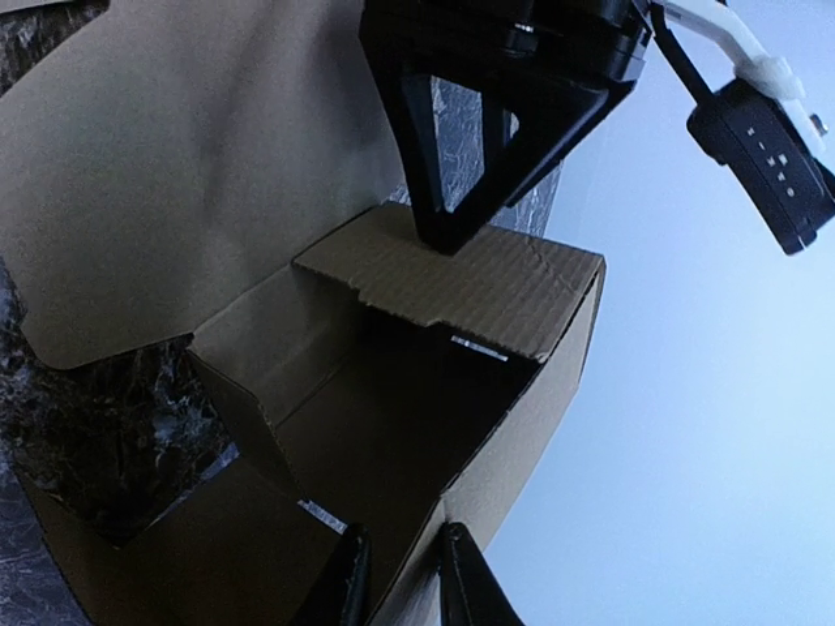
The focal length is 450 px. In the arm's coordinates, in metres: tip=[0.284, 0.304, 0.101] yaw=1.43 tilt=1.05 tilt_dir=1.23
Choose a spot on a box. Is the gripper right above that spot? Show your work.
Box: pixel (393, 381)
Going straight down, the gripper lands at: (169, 392)
Gap right in the picture ≈ 0.072 m
Gap up in the picture ≈ -0.033 m (measured parallel to the ground, though from here the point appears above the landing spot)
Picture right, in the arm's axes = (cos(yaw), sin(yaw)) = (cos(1.43), sin(1.43)) = (0.140, 0.990)
Picture up, in the arm's axes = (-sin(yaw), cos(yaw)) = (-0.990, 0.140)
Move = gap right × picture right + gap up × picture up = 0.072 × (0.140, 0.990) + (-0.033) × (-0.990, 0.140) = (0.043, 0.067) m
Goal = tip + move = (0.284, 0.304) + (0.043, 0.067) = (0.327, 0.371) m
Distance to move = √(0.043² + 0.067²) = 0.080 m
Lined up (within 0.02 m)? 0.080 ≥ 0.02, so no
